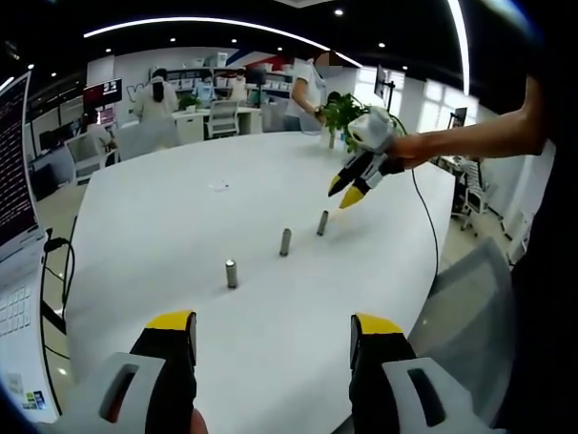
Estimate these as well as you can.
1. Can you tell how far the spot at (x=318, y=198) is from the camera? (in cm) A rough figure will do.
57
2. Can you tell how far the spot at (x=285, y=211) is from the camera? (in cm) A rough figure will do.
50
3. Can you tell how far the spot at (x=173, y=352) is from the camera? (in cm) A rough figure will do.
6
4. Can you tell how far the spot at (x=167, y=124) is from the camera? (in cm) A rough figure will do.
107
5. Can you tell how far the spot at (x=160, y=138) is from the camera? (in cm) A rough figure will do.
104
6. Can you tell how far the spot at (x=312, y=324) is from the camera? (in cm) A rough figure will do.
26
